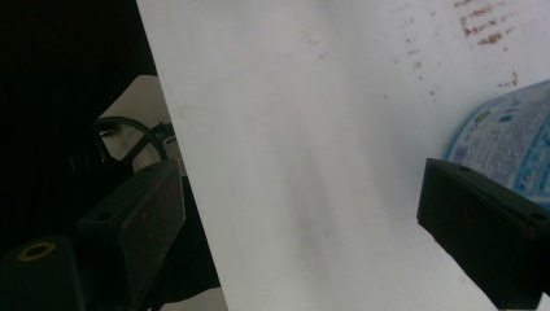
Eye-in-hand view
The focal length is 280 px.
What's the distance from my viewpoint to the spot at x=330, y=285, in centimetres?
roughly 23.5cm
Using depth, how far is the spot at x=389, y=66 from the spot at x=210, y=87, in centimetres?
roughly 15.0cm
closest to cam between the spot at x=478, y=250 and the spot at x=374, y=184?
the spot at x=478, y=250
